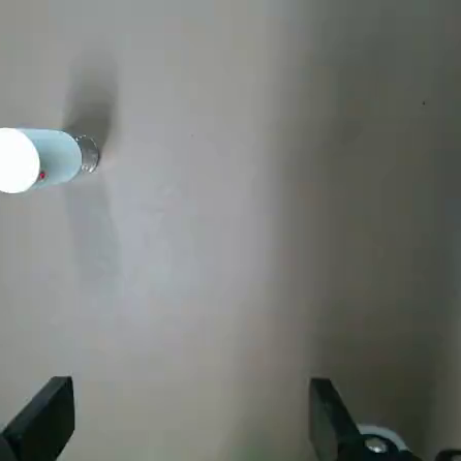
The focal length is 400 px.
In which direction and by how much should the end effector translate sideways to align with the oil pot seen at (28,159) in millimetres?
It comes to 169 millimeters to the left.
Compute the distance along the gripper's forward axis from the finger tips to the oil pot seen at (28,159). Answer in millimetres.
226 millimeters more.
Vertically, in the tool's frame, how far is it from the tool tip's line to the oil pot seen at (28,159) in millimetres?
About 110 millimeters up.
